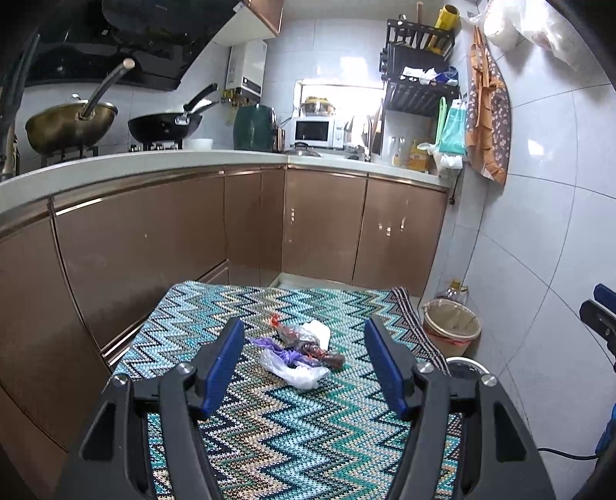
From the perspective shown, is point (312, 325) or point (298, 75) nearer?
point (312, 325)

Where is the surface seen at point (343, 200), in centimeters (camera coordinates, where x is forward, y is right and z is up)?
(123.0, 20.8, 31.6)

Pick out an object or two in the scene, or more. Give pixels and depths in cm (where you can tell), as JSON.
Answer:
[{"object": "oil bottle", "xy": [454, 289], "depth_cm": 95.9}, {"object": "zigzag cloth", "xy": [269, 423], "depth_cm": 25.9}, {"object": "clear liner", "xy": [452, 323]}]

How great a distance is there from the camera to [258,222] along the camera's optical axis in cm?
104.1

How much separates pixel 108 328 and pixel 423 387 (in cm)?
55.2

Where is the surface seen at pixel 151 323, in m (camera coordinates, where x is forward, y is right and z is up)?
(0.398, -0.315, -0.132)

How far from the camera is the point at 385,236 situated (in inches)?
48.88

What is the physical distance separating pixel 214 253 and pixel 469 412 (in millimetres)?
784

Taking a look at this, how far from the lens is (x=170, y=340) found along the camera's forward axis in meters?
0.371

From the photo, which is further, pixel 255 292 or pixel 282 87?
pixel 282 87

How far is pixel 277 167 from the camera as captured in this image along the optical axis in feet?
3.724

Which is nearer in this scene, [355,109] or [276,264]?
[276,264]

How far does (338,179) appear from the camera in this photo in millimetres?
1196

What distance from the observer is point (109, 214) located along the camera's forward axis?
13.24 inches

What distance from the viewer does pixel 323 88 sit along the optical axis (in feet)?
5.036

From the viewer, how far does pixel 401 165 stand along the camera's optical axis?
148.7 centimetres

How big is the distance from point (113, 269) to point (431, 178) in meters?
1.324

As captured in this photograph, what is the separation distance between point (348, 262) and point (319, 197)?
15.99 inches
